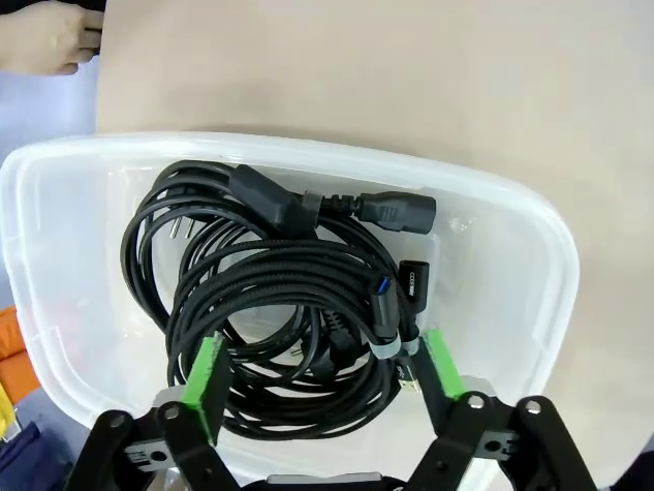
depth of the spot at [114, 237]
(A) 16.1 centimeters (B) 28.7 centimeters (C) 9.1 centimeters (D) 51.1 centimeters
(B)
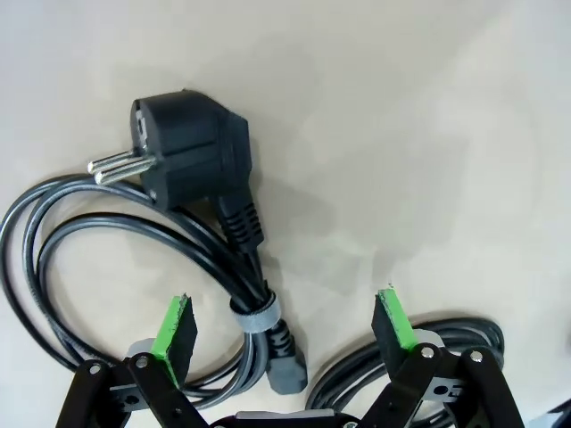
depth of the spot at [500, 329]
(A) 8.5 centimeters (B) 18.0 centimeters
(B)
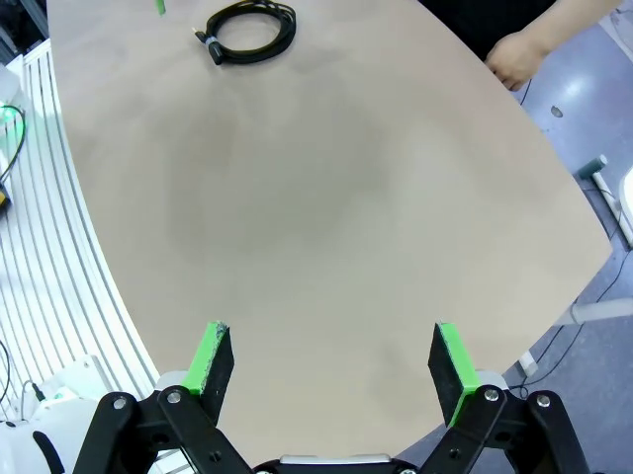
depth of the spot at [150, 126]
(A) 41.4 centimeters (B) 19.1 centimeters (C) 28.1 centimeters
(A)
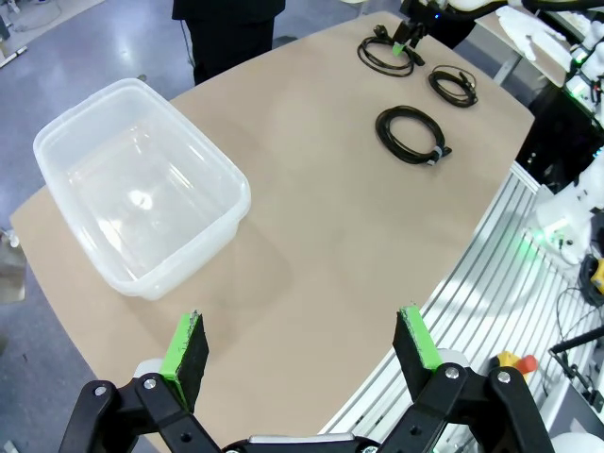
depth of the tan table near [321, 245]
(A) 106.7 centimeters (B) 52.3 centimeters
(B)
